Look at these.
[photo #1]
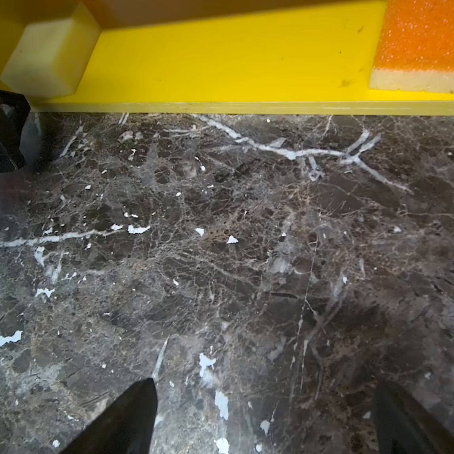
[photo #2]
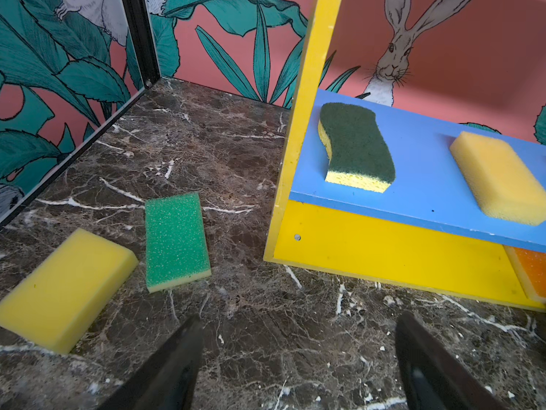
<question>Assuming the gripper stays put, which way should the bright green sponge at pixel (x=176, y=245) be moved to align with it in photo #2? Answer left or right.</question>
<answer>right</answer>
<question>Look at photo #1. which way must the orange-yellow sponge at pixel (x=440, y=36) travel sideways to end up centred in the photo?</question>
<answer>left</answer>
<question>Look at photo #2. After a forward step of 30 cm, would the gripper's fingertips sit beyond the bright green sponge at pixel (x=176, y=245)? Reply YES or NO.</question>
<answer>YES</answer>
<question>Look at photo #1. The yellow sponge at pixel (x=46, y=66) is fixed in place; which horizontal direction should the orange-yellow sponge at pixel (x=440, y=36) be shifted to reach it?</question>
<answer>left</answer>
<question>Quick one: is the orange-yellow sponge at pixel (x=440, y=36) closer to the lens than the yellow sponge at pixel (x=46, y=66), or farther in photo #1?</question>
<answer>closer</answer>
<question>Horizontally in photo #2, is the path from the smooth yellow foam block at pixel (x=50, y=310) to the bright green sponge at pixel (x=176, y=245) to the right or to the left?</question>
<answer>right</answer>
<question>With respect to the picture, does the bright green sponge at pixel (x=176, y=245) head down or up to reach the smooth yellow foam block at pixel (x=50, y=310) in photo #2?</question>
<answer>down</answer>
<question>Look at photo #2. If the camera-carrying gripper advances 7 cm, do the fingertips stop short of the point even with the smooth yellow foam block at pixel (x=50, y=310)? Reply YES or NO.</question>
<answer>YES</answer>
